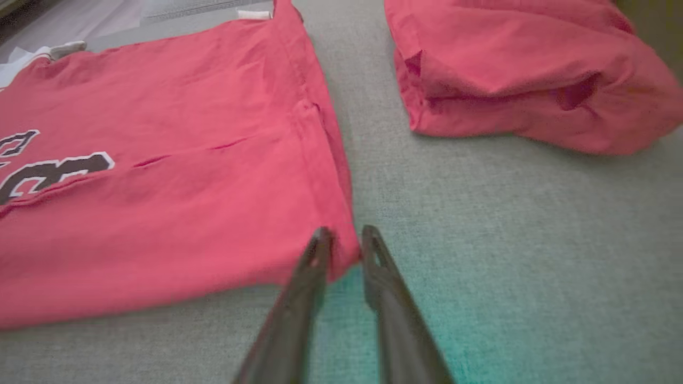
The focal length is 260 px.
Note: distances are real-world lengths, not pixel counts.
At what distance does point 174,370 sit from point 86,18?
250.3 cm

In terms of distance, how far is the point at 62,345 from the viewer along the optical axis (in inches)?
4.45

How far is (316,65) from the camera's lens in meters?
0.16

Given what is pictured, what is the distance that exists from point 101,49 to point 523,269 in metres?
0.40

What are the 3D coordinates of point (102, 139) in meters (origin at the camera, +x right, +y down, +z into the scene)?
(-0.154, -0.048, 0.164)

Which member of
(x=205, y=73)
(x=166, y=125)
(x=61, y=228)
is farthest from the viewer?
(x=205, y=73)

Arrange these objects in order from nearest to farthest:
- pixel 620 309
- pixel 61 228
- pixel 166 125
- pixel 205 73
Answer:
pixel 620 309 → pixel 61 228 → pixel 166 125 → pixel 205 73

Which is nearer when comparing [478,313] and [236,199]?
[478,313]

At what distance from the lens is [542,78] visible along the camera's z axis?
0.390ft

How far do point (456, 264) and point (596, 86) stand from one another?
106mm

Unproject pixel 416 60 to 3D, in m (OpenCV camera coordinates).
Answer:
(0.041, -0.084, 0.143)

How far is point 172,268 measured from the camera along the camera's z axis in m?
0.12

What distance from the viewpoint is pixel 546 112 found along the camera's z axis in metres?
0.13

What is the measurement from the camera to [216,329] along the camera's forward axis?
0.11 meters

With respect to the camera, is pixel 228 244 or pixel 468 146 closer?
pixel 228 244

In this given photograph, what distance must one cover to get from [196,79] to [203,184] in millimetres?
102

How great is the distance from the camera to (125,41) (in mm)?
254

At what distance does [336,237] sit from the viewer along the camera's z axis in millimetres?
110

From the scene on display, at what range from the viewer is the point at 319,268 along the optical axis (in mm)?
84

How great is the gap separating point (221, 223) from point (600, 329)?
0.549 ft

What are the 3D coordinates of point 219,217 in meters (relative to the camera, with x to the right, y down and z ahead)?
(-0.058, 0.002, 0.125)

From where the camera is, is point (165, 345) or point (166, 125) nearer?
point (165, 345)

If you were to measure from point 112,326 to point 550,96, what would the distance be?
0.23 meters
